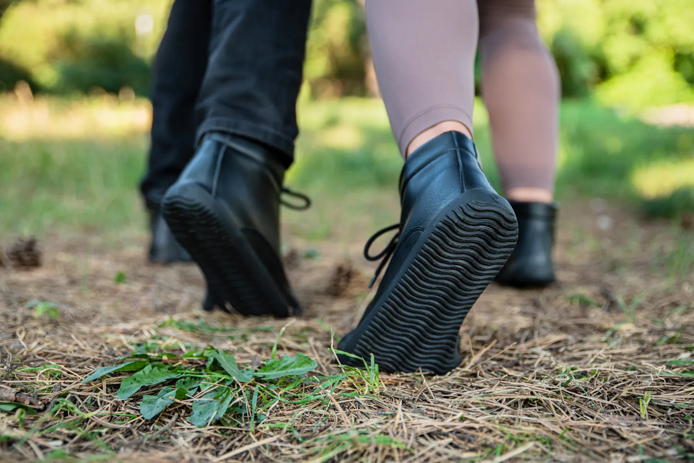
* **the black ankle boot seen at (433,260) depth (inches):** 26.5
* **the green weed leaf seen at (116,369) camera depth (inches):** 26.7
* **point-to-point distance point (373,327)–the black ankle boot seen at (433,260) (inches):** 3.8
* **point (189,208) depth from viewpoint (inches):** 31.1
